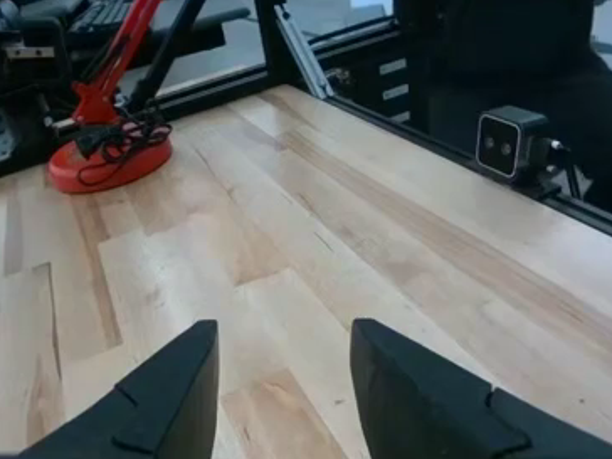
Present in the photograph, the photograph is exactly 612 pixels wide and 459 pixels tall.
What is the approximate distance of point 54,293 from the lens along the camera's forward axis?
0.42 meters

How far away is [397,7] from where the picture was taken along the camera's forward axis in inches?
34.86

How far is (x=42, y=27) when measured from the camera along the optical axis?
0.50 m

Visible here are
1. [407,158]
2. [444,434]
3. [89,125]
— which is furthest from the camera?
[89,125]

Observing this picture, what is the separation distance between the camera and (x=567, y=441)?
0.212 ft

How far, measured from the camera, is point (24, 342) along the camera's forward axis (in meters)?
0.37

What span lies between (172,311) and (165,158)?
11.33 inches

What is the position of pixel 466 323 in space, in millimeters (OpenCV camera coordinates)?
(93, 56, 332)

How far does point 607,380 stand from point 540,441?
25.8 centimetres

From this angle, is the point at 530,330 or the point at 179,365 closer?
the point at 179,365

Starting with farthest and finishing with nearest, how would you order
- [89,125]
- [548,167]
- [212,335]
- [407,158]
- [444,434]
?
[89,125]
[407,158]
[548,167]
[212,335]
[444,434]

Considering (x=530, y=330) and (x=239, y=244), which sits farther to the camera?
(x=239, y=244)

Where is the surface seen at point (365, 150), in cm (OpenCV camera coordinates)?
(5.8, -7.9, 56.3)

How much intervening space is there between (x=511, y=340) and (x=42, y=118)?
622 mm

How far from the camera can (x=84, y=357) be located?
34.9cm

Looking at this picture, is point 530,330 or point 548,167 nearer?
point 530,330

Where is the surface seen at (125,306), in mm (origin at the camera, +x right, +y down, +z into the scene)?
(-135, 58, 392)

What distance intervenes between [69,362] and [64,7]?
3.109ft

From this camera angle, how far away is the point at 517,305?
1.118 feet

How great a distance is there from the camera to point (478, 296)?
0.35 m

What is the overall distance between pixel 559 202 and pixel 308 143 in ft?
0.86

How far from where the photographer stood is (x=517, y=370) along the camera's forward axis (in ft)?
0.98

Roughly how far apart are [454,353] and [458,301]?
4.6 centimetres
